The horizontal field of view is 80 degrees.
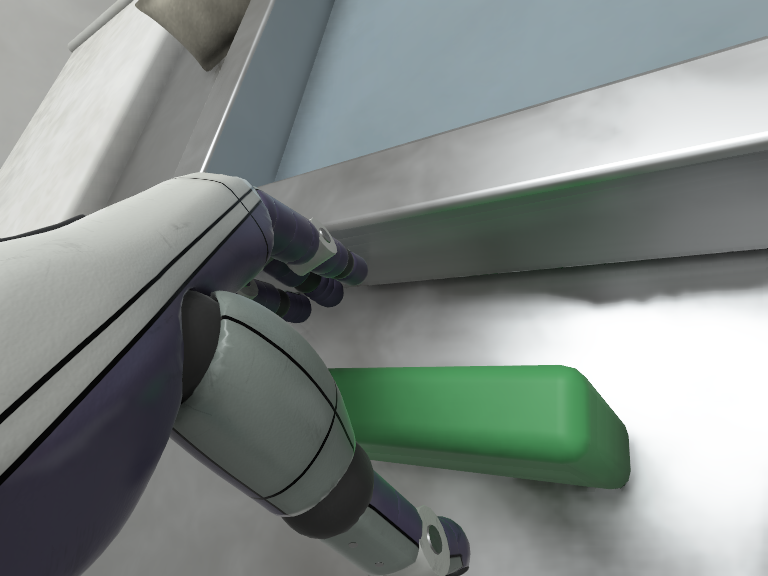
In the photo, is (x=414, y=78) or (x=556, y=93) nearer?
(x=556, y=93)

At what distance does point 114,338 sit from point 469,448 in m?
0.115

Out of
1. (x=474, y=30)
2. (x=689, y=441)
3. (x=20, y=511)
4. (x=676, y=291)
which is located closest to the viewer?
(x=20, y=511)

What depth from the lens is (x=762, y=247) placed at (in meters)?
0.197

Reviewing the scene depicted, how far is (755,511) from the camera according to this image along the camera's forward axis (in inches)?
6.60

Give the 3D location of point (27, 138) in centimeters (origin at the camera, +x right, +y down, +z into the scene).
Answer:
(-81.1, -34.0, 104.5)

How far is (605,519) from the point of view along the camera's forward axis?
19.1 cm

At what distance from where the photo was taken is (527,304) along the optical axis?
0.825 feet

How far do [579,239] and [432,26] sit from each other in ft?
0.938

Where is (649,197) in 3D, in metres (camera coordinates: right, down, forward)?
(0.105, -0.036, 0.181)

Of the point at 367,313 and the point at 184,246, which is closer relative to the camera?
the point at 184,246

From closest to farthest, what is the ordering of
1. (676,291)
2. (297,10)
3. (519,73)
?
1. (676,291)
2. (519,73)
3. (297,10)

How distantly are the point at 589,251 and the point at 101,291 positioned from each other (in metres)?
0.215

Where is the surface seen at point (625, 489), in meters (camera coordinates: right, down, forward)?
(0.101, 0.084, 0.192)

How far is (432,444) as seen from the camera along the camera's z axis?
154 mm

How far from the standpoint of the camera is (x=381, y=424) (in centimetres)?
16.5

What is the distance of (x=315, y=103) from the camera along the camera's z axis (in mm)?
465

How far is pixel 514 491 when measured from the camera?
21.5cm

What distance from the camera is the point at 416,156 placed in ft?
0.783

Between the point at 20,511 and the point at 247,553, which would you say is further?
the point at 247,553

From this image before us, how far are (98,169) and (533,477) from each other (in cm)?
75.8

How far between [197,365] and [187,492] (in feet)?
1.034

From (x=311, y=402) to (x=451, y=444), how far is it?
0.078m
